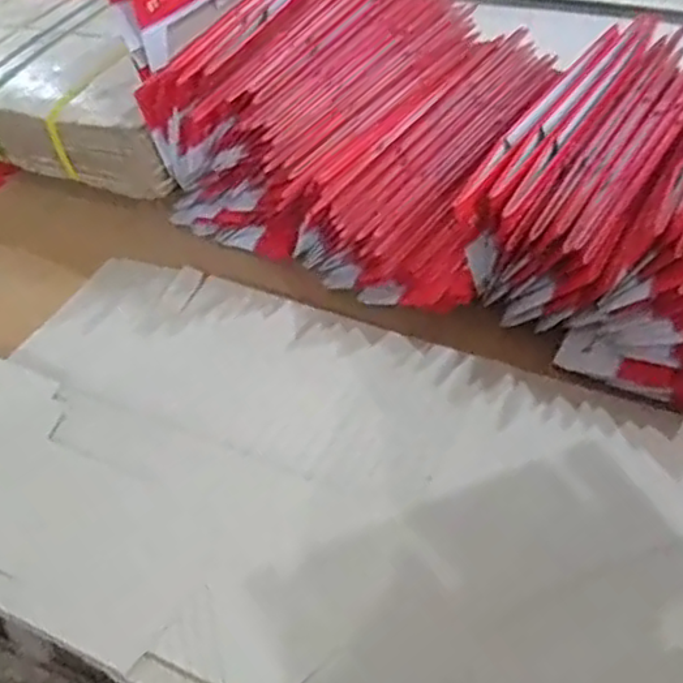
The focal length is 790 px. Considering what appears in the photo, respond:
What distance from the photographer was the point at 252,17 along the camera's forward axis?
0.82 metres

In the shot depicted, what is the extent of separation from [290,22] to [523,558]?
584 millimetres

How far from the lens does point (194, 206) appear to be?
902 millimetres

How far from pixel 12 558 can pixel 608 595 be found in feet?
1.47

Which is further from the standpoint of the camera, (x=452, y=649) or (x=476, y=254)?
(x=476, y=254)

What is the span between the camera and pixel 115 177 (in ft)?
3.00

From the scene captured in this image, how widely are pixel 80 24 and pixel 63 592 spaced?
74.2 cm

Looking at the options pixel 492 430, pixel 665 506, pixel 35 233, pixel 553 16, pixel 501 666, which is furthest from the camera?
pixel 553 16

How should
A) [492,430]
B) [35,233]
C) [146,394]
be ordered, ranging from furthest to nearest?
[35,233], [146,394], [492,430]

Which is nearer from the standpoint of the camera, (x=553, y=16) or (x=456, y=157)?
(x=456, y=157)

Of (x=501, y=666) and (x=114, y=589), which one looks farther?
(x=114, y=589)

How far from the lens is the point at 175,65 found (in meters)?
0.78

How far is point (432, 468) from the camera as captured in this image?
2.094 ft

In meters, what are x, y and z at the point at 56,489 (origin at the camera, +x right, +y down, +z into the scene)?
(-0.234, 0.122, 0.670)

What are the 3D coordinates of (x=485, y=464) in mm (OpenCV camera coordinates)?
(116, 99, 634)

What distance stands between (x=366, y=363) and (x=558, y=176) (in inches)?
9.58

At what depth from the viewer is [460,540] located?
59.2 centimetres

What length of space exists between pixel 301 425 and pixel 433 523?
0.15 metres

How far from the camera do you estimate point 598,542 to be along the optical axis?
1.898 ft

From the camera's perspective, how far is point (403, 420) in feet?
2.22

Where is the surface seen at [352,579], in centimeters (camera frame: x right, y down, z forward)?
(0.8, 17.2, 57.6)

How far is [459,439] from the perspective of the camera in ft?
2.15

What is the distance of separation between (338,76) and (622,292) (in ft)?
1.26
